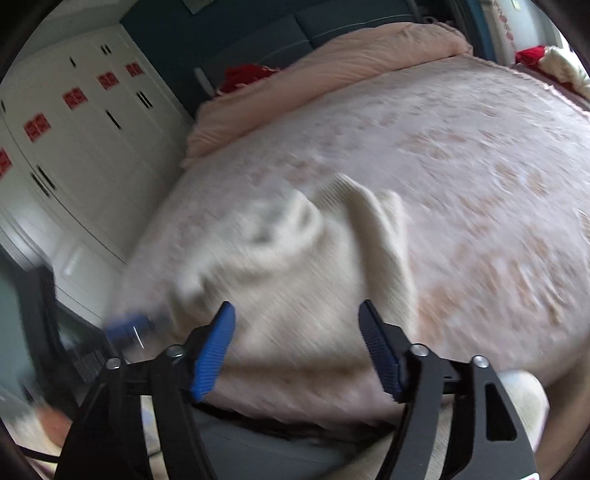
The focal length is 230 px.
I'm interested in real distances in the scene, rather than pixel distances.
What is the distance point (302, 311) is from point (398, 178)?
25.8cm

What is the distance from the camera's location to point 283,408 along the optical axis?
0.202 metres

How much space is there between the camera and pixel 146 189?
1.382 metres

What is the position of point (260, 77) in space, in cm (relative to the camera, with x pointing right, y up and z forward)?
(-21.8, 106.0, 110.8)

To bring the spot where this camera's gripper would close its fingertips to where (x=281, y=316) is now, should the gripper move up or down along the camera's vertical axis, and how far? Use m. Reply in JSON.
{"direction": "down", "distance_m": 0.031}

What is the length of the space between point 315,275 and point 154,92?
2.291 meters

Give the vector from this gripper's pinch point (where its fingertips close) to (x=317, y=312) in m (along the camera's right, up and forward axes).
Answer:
(0.020, -0.024, 0.075)

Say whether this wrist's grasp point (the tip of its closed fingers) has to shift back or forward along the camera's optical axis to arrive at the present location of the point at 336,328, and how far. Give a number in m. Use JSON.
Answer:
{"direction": "forward", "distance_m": 0.057}

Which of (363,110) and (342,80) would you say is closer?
(363,110)

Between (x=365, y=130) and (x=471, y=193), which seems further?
(x=365, y=130)

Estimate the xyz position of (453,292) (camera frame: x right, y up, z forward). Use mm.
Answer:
(161, -46, 186)

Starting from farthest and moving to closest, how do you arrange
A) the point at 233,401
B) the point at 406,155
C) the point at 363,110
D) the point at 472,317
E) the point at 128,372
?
the point at 363,110 → the point at 406,155 → the point at 233,401 → the point at 472,317 → the point at 128,372

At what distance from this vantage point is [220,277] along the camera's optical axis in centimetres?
21.8

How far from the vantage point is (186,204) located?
2.357ft

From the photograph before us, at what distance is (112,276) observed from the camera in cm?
103.8

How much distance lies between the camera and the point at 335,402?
0.184 meters

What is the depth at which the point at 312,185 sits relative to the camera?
1.359 feet

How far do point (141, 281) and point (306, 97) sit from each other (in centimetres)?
98.3

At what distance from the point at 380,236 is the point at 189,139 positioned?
4.224 feet

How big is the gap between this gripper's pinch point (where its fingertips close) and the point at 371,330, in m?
0.047

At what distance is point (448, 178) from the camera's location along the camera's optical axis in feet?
0.886

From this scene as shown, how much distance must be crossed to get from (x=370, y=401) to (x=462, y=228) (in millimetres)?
219

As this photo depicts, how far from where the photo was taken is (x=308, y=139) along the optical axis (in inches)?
22.66

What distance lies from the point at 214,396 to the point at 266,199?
0.377 metres

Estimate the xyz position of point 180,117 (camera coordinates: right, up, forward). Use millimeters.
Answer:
(-1122, 1270, 1733)

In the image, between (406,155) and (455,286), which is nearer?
(455,286)

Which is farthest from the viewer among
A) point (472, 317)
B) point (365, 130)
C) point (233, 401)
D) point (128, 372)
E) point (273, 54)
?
point (273, 54)
